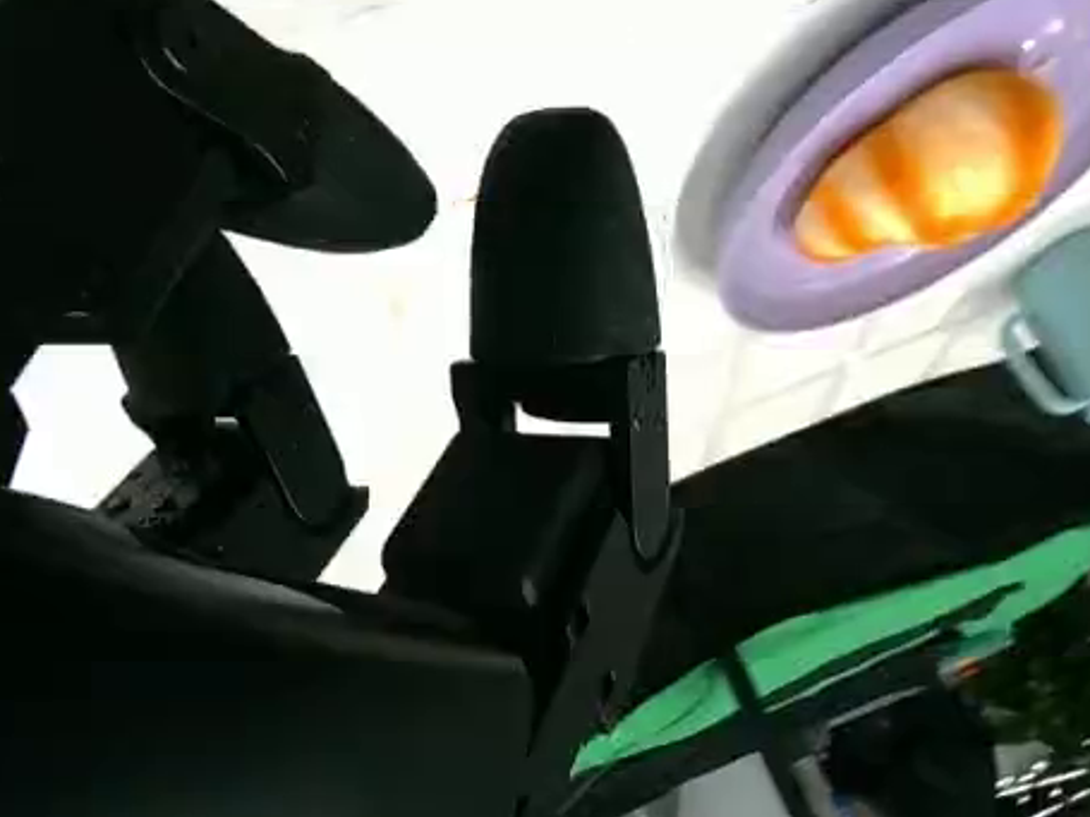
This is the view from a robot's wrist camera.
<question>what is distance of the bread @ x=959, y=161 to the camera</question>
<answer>approx. 335mm</answer>
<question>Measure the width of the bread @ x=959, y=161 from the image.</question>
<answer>approx. 56mm</answer>
